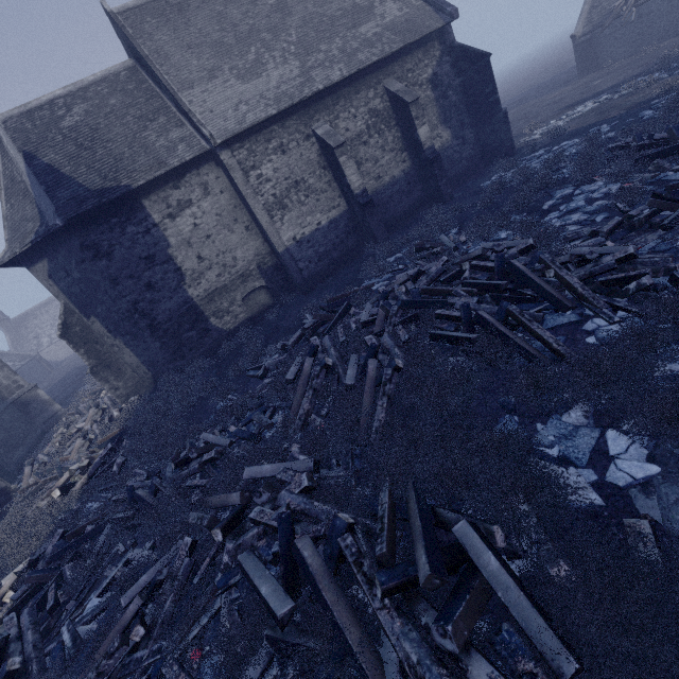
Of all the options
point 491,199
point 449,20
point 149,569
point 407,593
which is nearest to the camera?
point 407,593

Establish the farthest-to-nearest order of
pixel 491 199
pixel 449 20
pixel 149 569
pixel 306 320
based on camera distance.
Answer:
pixel 449 20 > pixel 491 199 > pixel 306 320 > pixel 149 569

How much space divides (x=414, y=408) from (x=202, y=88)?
50.2 ft

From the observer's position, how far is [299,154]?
14.6 metres

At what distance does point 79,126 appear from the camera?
13266 millimetres

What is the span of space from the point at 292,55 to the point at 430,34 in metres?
6.91

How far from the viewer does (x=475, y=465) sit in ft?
14.4

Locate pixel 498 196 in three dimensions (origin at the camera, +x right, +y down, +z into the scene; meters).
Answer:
(6.53, -5.87, 13.98)

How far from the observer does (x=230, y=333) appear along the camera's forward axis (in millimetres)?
15547

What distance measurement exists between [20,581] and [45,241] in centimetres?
1114

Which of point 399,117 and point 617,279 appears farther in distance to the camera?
point 399,117

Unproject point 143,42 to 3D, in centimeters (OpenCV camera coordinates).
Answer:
(-791, -1198, 1371)

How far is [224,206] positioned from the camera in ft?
47.1

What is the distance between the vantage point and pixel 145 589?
554 centimetres

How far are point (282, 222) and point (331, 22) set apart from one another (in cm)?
942

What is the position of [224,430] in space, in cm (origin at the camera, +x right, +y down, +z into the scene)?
(-306, 242, 904)

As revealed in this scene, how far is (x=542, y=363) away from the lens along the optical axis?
17.6 feet

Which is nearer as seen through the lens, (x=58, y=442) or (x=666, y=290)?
(x=666, y=290)

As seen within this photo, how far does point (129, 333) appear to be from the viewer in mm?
14516

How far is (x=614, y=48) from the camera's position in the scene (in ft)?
85.8

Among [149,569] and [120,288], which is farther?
[120,288]

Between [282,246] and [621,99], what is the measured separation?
60.4 ft

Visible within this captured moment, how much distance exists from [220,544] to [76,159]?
14.7 m
